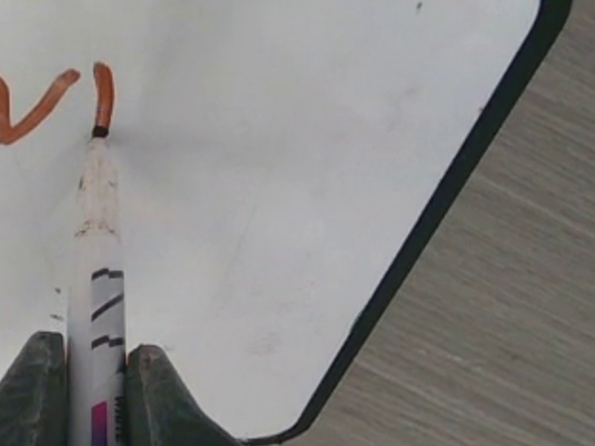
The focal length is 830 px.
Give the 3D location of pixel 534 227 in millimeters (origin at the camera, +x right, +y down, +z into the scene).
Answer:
(95, 3, 372)

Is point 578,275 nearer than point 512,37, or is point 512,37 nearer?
point 512,37

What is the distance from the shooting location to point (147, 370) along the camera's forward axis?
0.389 feet

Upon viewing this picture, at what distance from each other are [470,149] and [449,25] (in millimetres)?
36

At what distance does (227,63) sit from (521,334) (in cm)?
24.9

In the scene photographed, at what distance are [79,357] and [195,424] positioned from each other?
3.4 cm

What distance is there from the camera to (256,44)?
0.160m

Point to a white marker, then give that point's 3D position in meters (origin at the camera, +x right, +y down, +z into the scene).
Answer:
(96, 269), at (-0.034, 0.008, 0.137)

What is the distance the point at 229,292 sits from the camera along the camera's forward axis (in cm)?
22.6

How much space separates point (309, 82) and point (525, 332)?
0.237 metres

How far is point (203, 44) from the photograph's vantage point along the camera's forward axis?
0.158m

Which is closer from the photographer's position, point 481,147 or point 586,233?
point 481,147

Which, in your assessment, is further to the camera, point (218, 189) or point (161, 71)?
point (218, 189)

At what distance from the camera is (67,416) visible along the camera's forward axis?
0.373 ft

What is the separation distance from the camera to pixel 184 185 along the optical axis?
0.622ft

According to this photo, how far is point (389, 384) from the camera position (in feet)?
1.173

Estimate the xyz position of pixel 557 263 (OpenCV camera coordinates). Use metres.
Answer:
(0.106, 0.018, 0.377)

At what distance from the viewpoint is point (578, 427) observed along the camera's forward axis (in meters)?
0.386
